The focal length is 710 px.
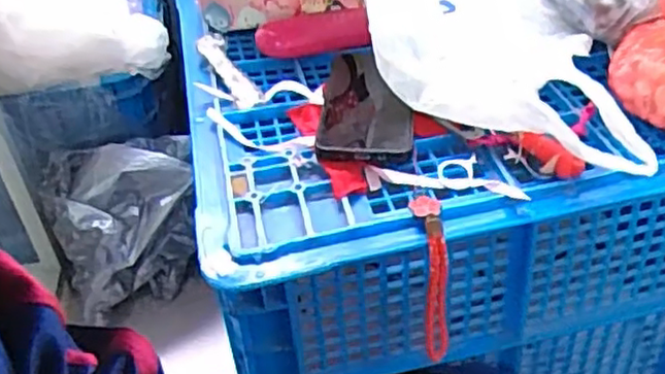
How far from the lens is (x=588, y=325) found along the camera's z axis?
2.096 feet

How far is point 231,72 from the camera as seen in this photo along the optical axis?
68.1 cm

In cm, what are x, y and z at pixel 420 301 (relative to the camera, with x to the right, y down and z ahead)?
(7.0, 9.0, 57.3)

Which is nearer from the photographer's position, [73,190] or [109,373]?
[109,373]

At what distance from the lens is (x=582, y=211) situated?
542 millimetres

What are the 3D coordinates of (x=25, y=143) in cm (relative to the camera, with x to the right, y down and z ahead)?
(-43.9, -6.3, 103.1)

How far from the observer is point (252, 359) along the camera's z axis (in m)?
0.57

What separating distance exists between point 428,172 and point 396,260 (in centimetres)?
8.0

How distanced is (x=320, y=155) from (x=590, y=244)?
231mm

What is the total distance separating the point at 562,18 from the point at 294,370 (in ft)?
1.33

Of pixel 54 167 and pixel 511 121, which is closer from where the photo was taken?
pixel 511 121

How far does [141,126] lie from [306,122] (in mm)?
578

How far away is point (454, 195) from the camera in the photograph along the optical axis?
1.785 feet

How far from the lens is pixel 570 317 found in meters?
0.62

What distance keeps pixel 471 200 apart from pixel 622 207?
125 mm

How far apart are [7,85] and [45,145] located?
0.12m

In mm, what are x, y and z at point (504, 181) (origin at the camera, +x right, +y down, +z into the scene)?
(135, -4, 551)

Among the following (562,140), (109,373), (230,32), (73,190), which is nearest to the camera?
(109,373)

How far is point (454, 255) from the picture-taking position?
550 mm

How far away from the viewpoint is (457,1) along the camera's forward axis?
2.203 feet

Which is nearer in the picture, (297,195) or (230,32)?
(297,195)

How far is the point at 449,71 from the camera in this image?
1.952 ft

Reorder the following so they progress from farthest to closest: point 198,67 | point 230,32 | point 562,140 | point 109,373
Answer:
point 230,32, point 198,67, point 562,140, point 109,373
